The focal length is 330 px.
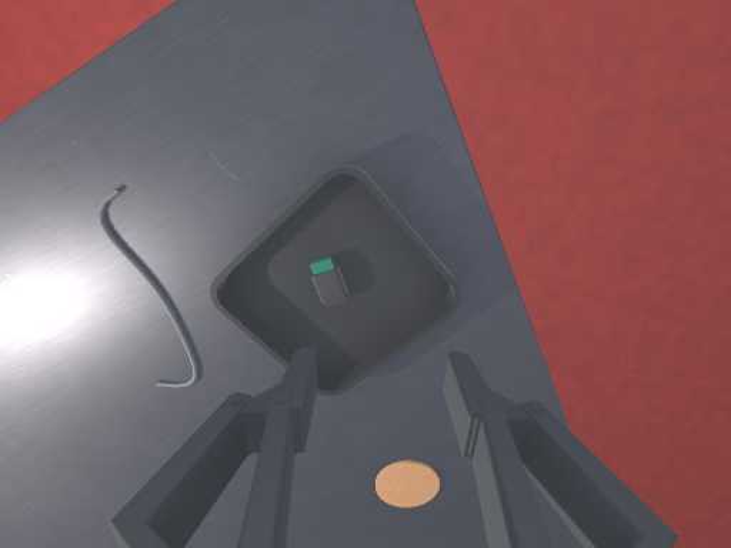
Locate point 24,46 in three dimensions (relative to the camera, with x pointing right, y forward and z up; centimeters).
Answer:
(-107.6, 103.9, 72.0)

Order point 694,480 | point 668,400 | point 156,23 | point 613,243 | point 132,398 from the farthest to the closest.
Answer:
1. point 694,480
2. point 668,400
3. point 613,243
4. point 132,398
5. point 156,23

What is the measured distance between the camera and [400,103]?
27.8 centimetres

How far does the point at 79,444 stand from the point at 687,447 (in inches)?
97.72

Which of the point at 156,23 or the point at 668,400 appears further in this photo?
the point at 668,400

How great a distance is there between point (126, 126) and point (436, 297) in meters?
0.32

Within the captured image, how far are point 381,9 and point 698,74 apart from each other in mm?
1425

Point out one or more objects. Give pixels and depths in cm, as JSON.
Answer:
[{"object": "tray", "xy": [367, 267], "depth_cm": 32.9}, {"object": "plug", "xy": [329, 281], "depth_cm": 31.8}, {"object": "coaster", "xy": [407, 484], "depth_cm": 44.5}]

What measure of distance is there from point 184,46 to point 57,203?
7.49 inches

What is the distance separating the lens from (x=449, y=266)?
13.08 inches

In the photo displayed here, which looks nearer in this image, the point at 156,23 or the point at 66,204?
the point at 156,23

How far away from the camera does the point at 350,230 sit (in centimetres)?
31.5

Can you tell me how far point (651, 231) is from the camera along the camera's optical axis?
126.9 cm

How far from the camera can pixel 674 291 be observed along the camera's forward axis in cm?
136.4

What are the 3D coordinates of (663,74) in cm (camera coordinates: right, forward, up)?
(97.2, 107.3, 65.0)

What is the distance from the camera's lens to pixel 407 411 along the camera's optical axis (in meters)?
0.40

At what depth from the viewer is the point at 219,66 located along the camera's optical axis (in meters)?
0.27

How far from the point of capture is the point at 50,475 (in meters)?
0.44
